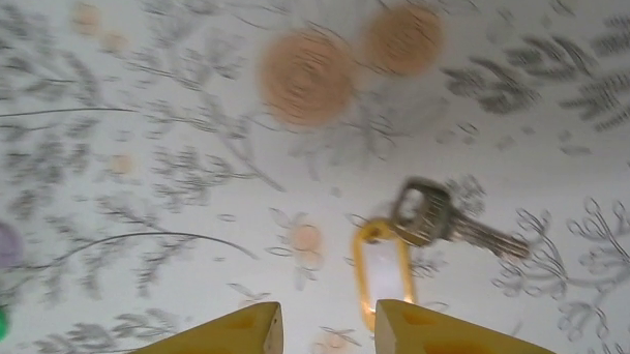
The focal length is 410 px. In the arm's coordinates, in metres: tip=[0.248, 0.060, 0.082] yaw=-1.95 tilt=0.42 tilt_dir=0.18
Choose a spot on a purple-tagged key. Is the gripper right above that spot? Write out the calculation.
Purple-tagged key: at (6, 249)
Going straight down, the gripper lands at: (368, 237)
Gap right in the picture ≈ -0.187 m
Gap up in the picture ≈ -0.015 m
Picture right, in the arm's axes = (cos(yaw), sin(yaw)) = (cos(-1.95), sin(-1.95)) = (-0.370, -0.929)
Picture up, in the arm's axes = (-sin(yaw), cos(yaw)) = (0.929, -0.370)
Move = gap right × picture right + gap up × picture up = -0.187 × (-0.370, -0.929) + (-0.015) × (0.929, -0.370) = (0.055, 0.179) m
New position = tip + move = (0.248, 0.060) + (0.055, 0.179) = (0.303, 0.239) m
Distance to move = √(0.055² + 0.179²) = 0.187 m
Lined up (within 0.02 m)? 0.187 ≥ 0.02, so no
